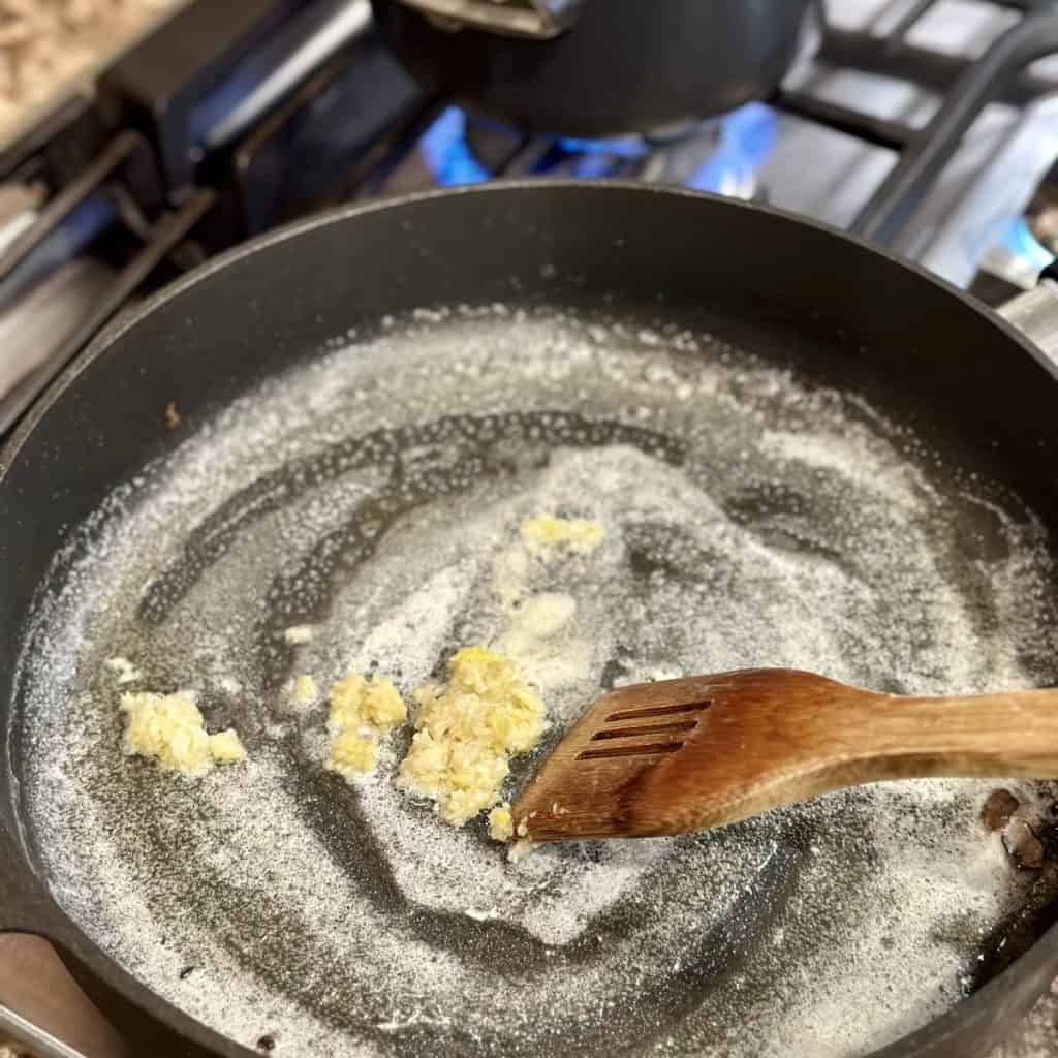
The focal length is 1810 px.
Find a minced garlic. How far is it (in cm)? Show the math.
Pixel: (470, 734)
Opposite edges: (438, 811), (505, 657)
Span in pixels = sqrt((505 - 438)^2 + (811 - 657)^2) = 168 px
Physical span ≈ 4.7 cm
Distance from the camera = focal length * physical span / span in pixels = 1810 * 4.7 / 168 = 50.6 cm
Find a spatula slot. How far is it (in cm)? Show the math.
Pixel: (659, 711)
Opposite edges: (607, 717), (711, 704)
Span in pixels = sqrt((711 - 607)^2 + (717 - 704)^2) = 105 px
Physical span ≈ 2.8 cm
Distance from the camera = focal length * physical span / span in pixels = 1810 * 2.8 / 105 = 48.3 cm
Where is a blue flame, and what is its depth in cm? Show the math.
Pixel: (611, 153)
Opposite edges: (424, 153), (773, 147)
Span in pixels = sqrt((773 - 424)^2 + (153 - 147)^2) = 349 px
Physical span ≈ 12.5 cm
Distance from the camera = focal length * physical span / span in pixels = 1810 * 12.5 / 349 = 64.8 cm
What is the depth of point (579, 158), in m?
0.65
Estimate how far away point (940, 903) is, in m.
0.48
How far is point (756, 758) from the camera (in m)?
0.46
